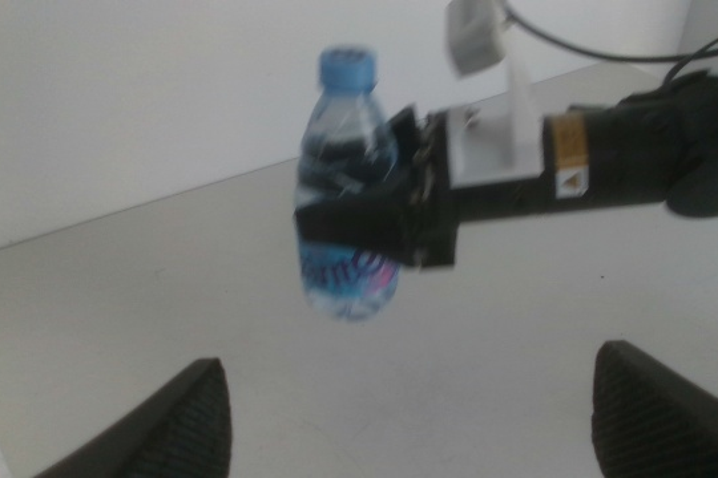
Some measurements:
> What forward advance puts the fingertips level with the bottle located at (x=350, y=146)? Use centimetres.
22.3 centimeters
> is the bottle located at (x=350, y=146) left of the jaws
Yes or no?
Yes
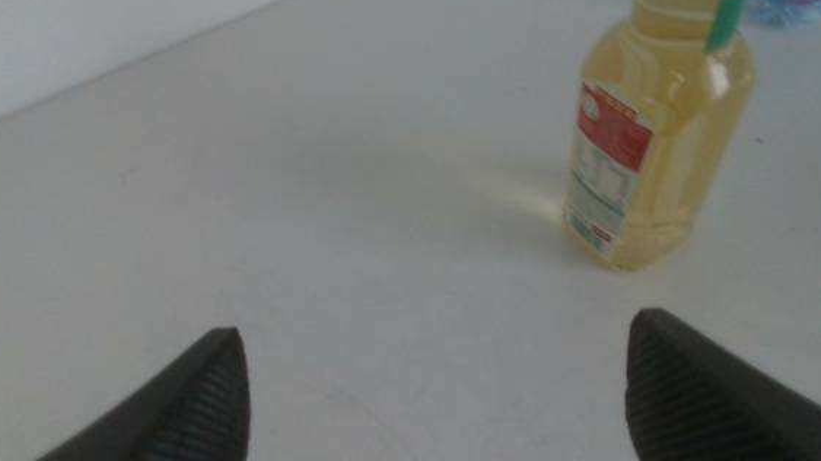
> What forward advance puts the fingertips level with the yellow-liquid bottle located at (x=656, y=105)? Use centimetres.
15.7 centimeters
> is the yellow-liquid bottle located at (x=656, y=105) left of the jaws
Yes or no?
No
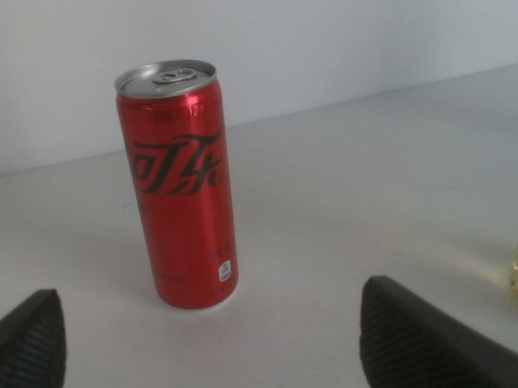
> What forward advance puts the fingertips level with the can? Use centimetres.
14.1 centimeters
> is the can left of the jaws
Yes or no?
Yes
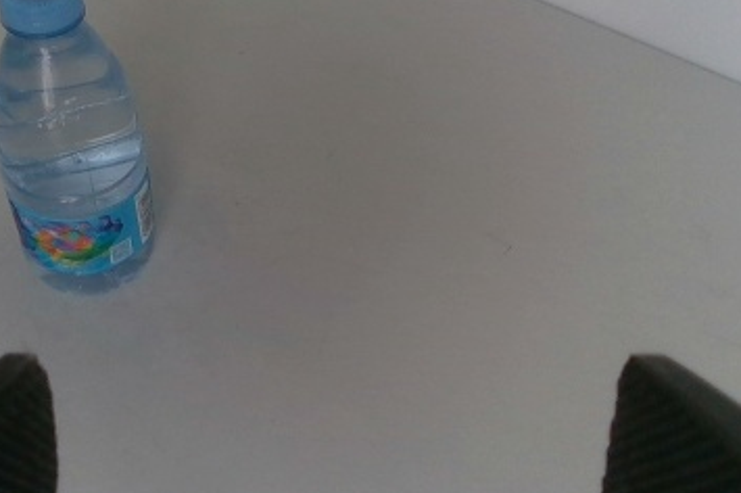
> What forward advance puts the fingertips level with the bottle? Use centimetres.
26.7 centimeters
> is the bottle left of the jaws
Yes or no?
Yes
